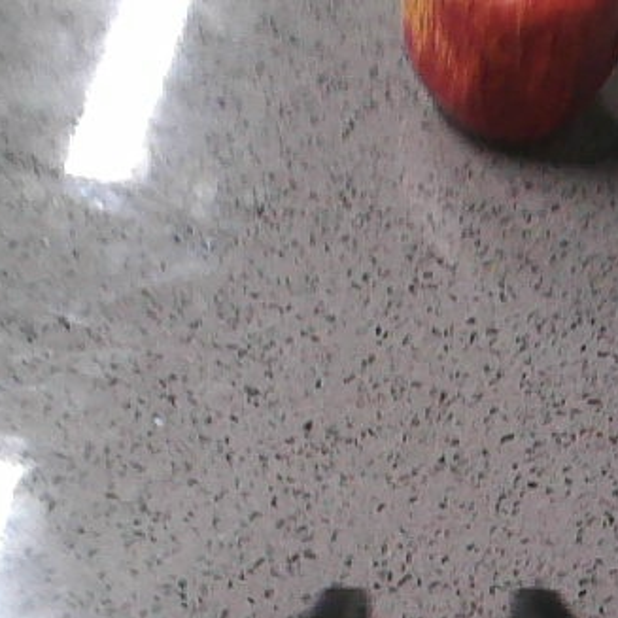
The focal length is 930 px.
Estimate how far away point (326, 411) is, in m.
0.261
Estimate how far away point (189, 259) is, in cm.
28.2
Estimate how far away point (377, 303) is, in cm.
27.9
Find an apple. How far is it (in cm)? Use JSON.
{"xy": [509, 67], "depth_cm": 27.9}
